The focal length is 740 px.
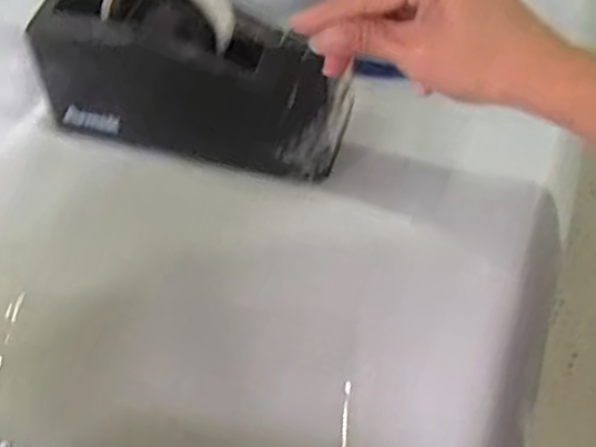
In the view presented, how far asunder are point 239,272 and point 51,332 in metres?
0.119

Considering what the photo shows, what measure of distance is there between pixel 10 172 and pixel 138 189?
9.3cm

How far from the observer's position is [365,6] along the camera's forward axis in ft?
1.237

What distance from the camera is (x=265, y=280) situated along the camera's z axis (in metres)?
0.453

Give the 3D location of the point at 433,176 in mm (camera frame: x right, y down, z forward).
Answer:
(85, -29, 503)

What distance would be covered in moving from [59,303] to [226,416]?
128 millimetres

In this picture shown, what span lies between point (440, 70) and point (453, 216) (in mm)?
127

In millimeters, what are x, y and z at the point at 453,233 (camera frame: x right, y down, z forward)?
(92, 7, 470)

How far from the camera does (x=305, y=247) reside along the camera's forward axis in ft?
1.543

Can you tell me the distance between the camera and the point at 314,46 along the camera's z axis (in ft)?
1.286

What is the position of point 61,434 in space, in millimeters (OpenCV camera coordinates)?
(-129, 115, 385)

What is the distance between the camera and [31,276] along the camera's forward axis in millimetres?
449

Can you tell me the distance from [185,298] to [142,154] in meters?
0.122

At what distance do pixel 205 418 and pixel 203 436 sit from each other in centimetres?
1.1

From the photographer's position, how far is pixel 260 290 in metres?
0.448

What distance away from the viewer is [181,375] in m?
0.412

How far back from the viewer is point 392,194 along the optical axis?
493 mm

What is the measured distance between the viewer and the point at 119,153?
1.669ft
